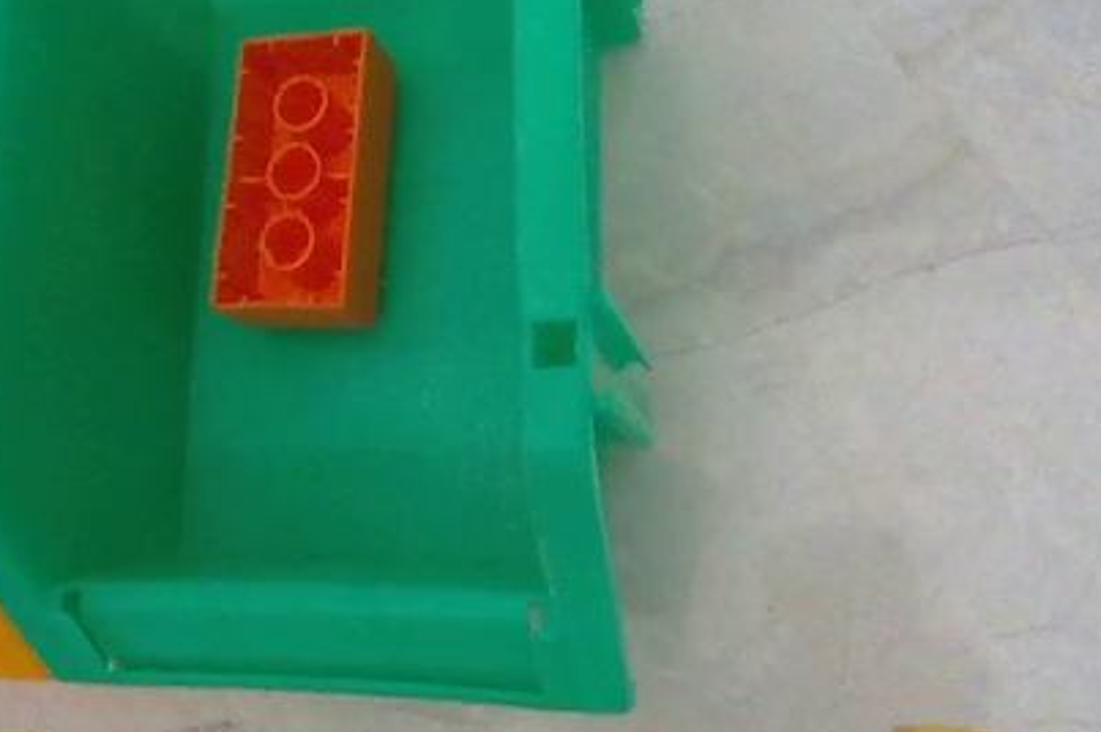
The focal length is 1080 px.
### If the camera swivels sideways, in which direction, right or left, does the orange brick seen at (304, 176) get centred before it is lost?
left

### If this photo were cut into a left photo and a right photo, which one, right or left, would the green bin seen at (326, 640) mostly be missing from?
right

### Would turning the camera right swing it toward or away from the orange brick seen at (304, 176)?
away from

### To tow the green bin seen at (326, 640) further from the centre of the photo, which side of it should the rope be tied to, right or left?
left

